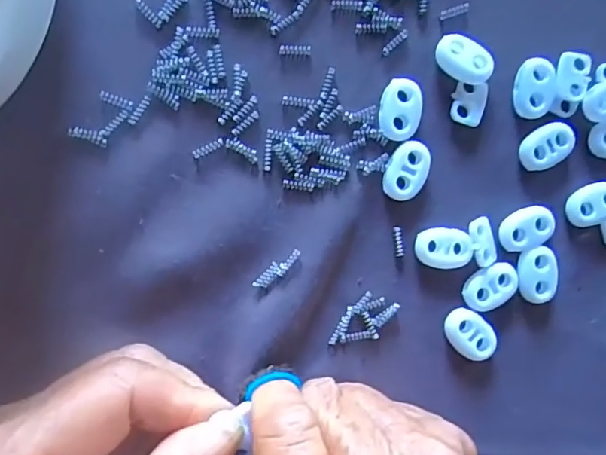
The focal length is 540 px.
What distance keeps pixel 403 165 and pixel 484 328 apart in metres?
0.070

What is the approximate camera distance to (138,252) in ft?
0.634

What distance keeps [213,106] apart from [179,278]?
63 mm

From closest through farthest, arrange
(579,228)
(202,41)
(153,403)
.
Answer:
(153,403), (202,41), (579,228)

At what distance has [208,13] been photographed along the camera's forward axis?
0.630 ft

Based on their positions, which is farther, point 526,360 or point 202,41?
point 526,360

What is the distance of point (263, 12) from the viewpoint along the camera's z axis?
7.68 inches

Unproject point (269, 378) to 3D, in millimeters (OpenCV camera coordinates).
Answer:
(-11, 49, 176)

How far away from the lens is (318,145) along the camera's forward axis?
0.655 ft

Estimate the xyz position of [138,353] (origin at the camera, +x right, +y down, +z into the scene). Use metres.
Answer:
(-0.053, 0.041, 0.175)

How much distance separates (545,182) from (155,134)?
0.495 feet

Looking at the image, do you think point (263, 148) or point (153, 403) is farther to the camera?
point (263, 148)

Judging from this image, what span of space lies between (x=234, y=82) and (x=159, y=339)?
0.317 ft

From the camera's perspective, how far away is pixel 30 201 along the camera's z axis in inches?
7.31

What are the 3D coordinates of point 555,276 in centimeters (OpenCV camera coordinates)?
(9.9, 1.9, 21.1)

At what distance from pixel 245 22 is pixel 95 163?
0.240 feet

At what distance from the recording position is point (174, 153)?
194 mm

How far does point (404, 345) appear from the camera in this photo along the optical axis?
211mm

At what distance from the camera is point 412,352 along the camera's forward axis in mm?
212

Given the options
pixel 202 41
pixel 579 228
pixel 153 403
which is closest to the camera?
pixel 153 403

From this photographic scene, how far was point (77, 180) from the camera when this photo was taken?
0.188 metres

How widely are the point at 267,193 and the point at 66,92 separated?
0.253 ft

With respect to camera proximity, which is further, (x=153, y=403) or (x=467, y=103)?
(x=467, y=103)
